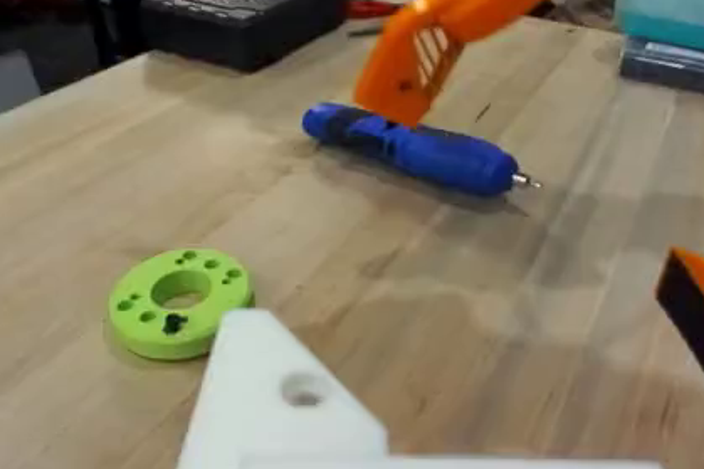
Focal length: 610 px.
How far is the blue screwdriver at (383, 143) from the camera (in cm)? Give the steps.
Actual size ≈ 21.5 cm
Endpoints: (301, 123), (526, 179)
Apparent size = √((526 − 301)² + (179 − 123)²) = 232 px
Distance from the camera = focal length × actual size / apparent size = 610 × 21.5 / 232 = 56.5 cm
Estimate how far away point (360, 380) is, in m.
0.365
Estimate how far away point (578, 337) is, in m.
0.398
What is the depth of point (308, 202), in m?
0.511
